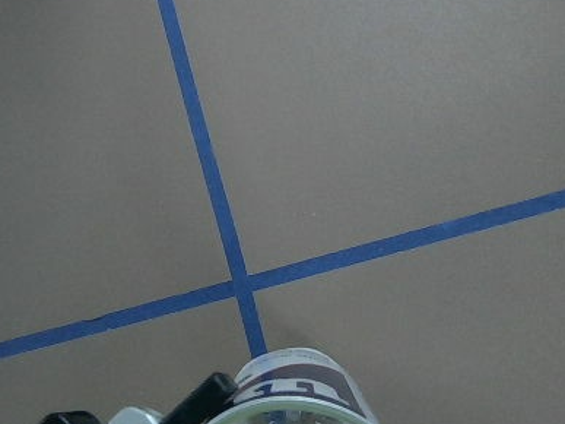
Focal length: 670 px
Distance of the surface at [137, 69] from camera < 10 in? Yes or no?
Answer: no
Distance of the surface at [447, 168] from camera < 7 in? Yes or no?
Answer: no
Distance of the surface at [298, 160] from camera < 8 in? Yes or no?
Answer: no
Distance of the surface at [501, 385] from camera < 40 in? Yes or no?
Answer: yes
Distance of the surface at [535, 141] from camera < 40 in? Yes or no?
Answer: yes
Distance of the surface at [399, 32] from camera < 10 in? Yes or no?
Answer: no
